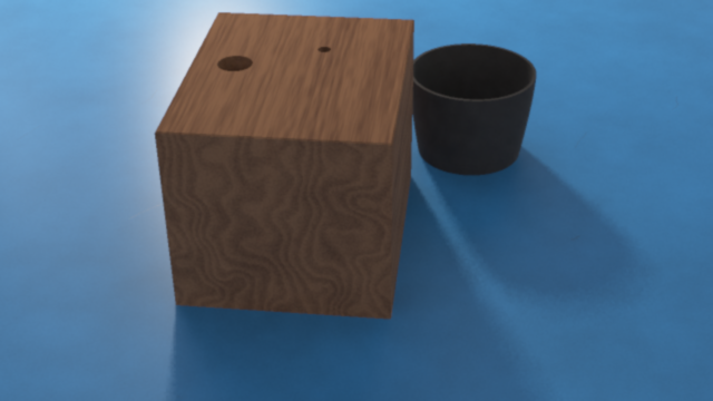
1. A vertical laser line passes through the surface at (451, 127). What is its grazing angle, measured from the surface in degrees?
6
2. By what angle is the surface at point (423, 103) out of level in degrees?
86
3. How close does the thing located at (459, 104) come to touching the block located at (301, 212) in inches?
0.3
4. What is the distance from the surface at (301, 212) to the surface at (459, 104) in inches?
4.4
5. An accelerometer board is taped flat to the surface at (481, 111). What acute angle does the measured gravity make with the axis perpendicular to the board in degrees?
86
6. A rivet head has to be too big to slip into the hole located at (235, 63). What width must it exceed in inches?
0.5
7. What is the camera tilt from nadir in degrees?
57
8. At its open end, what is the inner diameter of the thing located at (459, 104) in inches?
2.1
